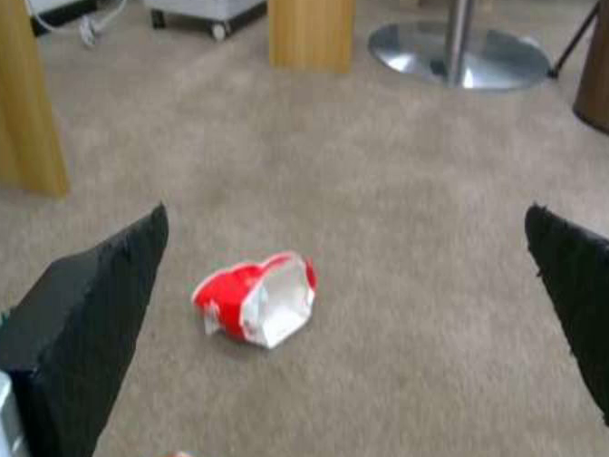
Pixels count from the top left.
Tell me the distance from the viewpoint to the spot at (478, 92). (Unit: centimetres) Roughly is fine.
116 centimetres
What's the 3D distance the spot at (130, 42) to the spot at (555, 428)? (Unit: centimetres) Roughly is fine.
141 centimetres
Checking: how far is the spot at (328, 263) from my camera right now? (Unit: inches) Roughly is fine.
26 inches
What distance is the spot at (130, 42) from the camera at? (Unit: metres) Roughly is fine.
1.42 metres
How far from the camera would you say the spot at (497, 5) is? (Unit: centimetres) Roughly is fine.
184 centimetres
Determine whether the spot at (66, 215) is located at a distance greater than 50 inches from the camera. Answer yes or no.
no
